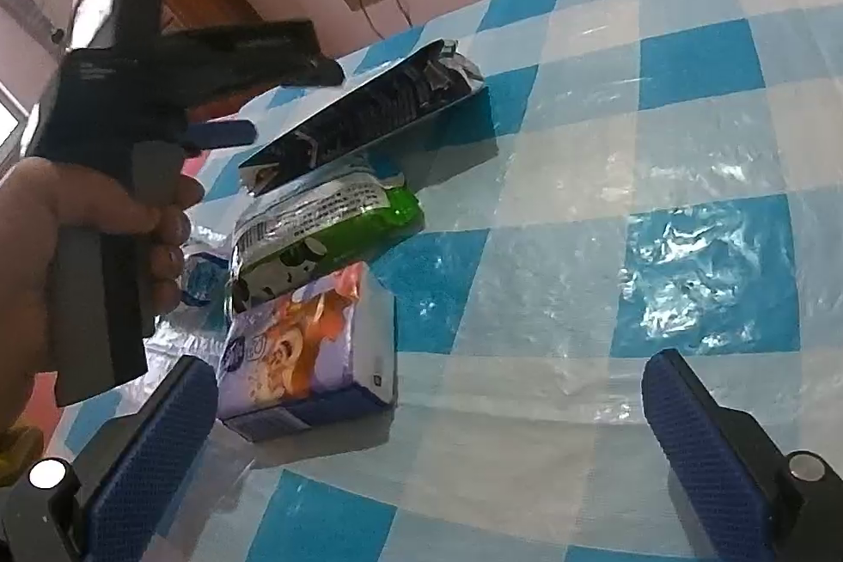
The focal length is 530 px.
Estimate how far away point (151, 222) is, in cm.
19.8
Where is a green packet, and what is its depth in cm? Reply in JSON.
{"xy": [328, 228], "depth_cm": 23.4}
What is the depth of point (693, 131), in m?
0.187
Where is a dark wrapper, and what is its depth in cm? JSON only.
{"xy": [371, 116], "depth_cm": 25.6}
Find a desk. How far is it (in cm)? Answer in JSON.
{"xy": [732, 125], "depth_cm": 17.7}
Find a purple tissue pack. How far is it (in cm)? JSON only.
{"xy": [311, 357], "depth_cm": 17.6}
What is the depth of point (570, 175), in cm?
20.7
